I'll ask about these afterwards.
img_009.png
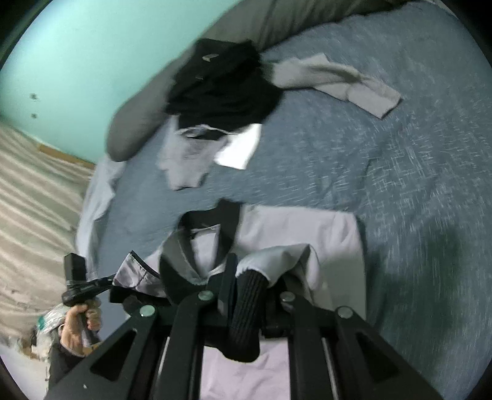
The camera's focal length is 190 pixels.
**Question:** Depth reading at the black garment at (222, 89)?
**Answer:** About 32.2 cm

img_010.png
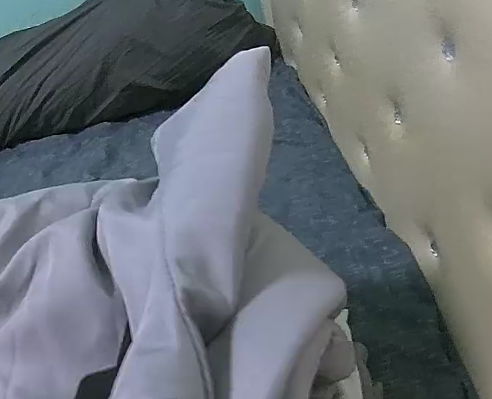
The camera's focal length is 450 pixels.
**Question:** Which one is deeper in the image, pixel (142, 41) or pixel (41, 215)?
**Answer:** Pixel (142, 41)

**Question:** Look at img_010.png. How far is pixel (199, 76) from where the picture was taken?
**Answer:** About 85.0 cm

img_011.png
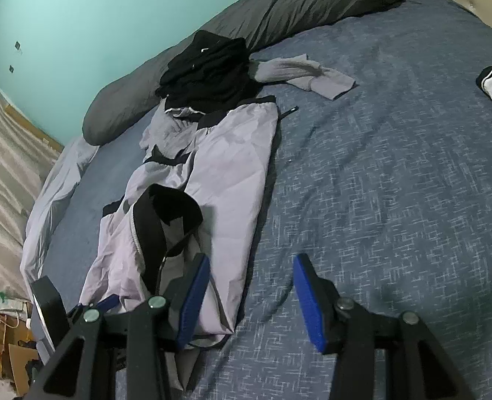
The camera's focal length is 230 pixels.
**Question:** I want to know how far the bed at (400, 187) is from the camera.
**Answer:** About 22.1 cm

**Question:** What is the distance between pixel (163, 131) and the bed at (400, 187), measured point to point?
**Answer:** About 52.8 cm

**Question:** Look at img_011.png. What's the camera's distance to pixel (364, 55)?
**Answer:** About 38.4 cm

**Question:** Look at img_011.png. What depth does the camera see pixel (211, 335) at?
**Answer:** About 23.9 cm

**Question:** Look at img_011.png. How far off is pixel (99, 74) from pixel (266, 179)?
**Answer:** About 130.7 cm

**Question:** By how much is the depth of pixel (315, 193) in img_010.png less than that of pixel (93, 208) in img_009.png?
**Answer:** 36.9 cm

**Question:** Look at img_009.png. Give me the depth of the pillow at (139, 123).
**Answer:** About 71.7 cm

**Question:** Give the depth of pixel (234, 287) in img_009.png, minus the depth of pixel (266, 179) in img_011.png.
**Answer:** -25.5 cm

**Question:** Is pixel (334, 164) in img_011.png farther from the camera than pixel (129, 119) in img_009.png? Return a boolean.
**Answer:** False

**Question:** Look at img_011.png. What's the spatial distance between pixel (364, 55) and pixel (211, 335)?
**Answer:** About 59.6 cm

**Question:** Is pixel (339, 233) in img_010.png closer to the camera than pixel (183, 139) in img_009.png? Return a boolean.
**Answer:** False

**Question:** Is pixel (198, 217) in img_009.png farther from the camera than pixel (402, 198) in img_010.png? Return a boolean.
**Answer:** False

